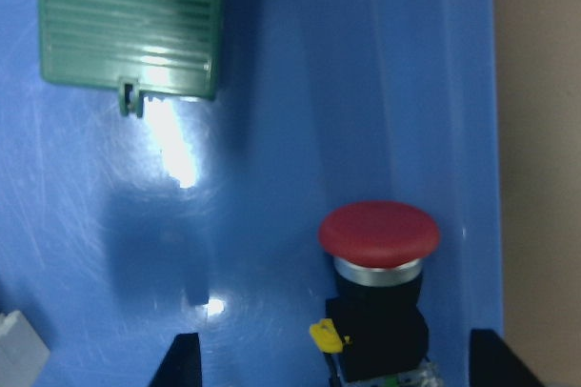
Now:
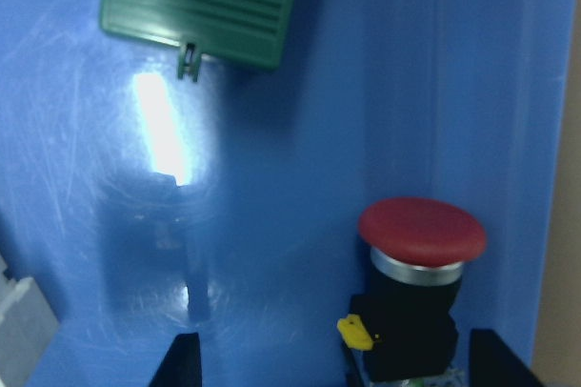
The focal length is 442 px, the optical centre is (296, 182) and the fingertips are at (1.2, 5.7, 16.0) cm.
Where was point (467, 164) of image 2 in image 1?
[417, 164]
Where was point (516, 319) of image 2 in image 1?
[483, 308]
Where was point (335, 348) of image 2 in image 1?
[317, 352]
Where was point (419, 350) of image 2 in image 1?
[389, 347]
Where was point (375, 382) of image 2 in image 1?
[350, 382]
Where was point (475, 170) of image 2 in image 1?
[425, 169]
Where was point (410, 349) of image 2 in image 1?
[381, 347]
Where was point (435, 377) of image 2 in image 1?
[410, 373]
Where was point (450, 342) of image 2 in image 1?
[421, 337]
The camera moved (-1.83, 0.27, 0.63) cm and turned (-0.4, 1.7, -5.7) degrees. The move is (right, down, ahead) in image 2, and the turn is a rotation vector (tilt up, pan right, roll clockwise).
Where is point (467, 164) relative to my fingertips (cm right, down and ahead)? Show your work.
Same point in image 1: (417, 164)
Lens distortion: small
With the camera's turn undone = (417, 164) rotated by (0.4, -1.7, 5.7) degrees = (404, 172)
Shift in x = 404 - 467 = -63 px
Pixels from centre = 404 - 296 = 108 px
Depth = (focal length × move right - pixels from centre × move ahead) / shift = (442 × (-1.83) - 108 × 0.63) / (-63) = (-808.86 - 68.04) / (-63) = -876.9 / (-63) = 13.9 cm
Right of the camera = (x - centre x) × depth / focal length = (467 - 296) × 13.9 / 442 = 5.4 cm
Down from the camera = (y - centre y) × depth / focal length = (164 - 182) × 13.9 / 442 = -0.6 cm
Offset = (right, down, depth) - fingertips = (5.4, -0.6, 13.9) - (1.2, 5.7, 16.0) = (4.2, -6.3, -2.1) cm
Would closing now pinch that exact spot? no
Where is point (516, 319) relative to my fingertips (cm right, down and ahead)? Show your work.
Same point in image 1: (483, 308)
Lens distortion: small
With the camera's turn undone = (483, 308) rotated by (0.4, -1.7, 5.7) degrees = (454, 320)
Shift in x = 454 - 516 = -62 px
Pixels from centre = 454 - 296 = 158 px
Depth = (focal length × move right - pixels from centre × move ahead) / shift = (442 × (-1.83) - 158 × 0.63) / (-62) = (-808.86 - 99.54) / (-62) = -908.4 / (-62) = 14.7 cm
Right of the camera = (x - centre x) × depth / focal length = (516 - 296) × 14.7 / 442 = 7.3 cm
Down from the camera = (y - centre y) × depth / focal length = (319 - 182) × 14.7 / 442 = 4.6 cm
Offset = (right, down, depth) - fingertips = (7.3, 4.6, 14.7) - (1.2, 5.7, 16.0) = (6.1, -1.1, -1.3) cm
Would closing now pinch that exact spot? no
